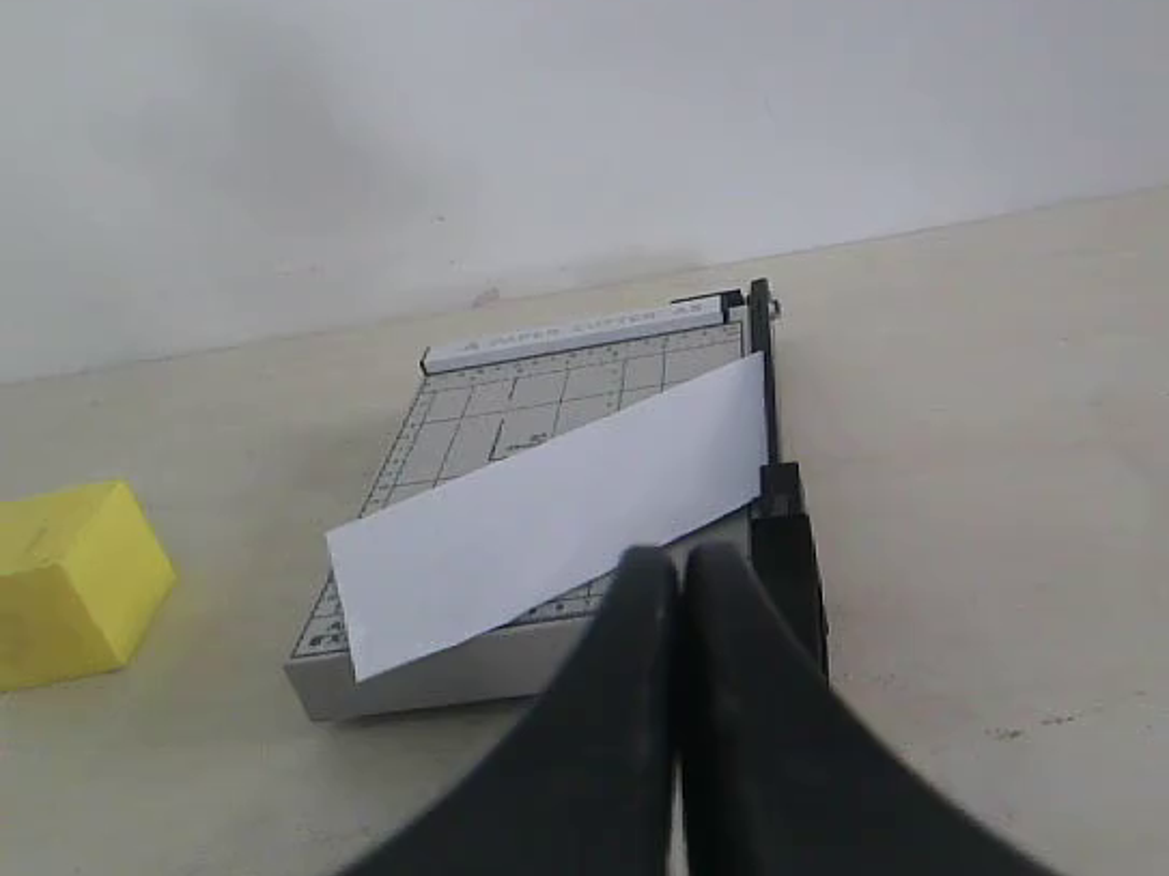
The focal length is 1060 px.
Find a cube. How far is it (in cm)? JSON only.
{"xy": [76, 577], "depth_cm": 44.6}
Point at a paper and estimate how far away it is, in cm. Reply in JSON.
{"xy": [550, 513], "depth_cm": 42.9}
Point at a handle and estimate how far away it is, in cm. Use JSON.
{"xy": [791, 558], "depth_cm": 35.3}
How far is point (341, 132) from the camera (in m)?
0.668
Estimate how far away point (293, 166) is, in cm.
68.2
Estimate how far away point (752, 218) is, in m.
0.683
